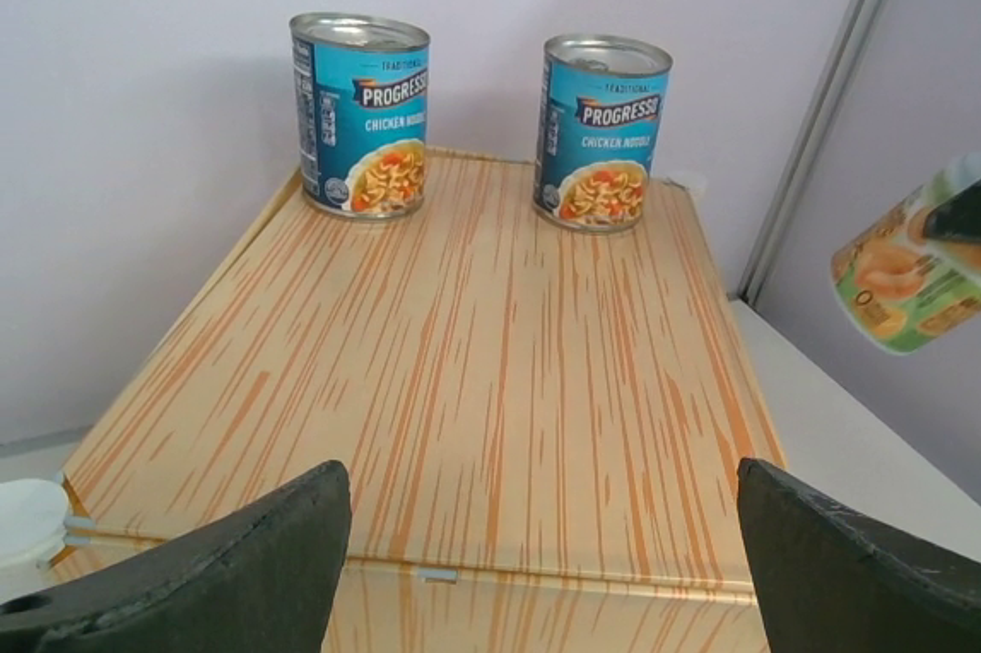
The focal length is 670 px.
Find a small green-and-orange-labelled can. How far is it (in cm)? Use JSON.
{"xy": [906, 274], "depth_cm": 34.4}
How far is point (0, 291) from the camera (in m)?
0.56
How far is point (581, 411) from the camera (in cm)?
32.4
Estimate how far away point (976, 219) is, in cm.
30.7
